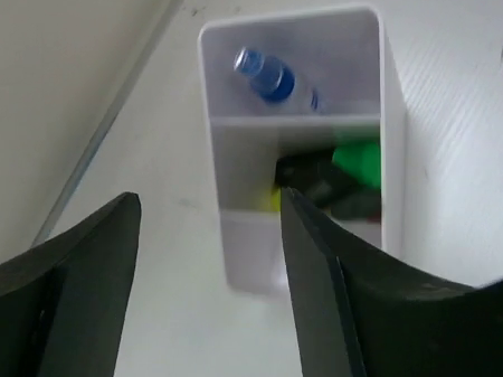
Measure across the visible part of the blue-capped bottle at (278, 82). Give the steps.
Real span: about 2.3 cm
Edges: (263, 100), (291, 69)
Span in the image = sqrt((291 - 263)^2 + (100 - 69)^2) = 42 px
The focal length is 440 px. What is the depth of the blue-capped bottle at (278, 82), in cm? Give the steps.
Depth = focal length * real span / span in the image = 440 * 2.3 / 42 = 24.1 cm
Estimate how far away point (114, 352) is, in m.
0.103
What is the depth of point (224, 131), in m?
0.249
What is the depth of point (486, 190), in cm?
27.9
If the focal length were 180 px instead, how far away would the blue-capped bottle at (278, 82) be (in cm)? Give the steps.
Depth = focal length * real span / span in the image = 180 * 2.3 / 42 = 9.9 cm
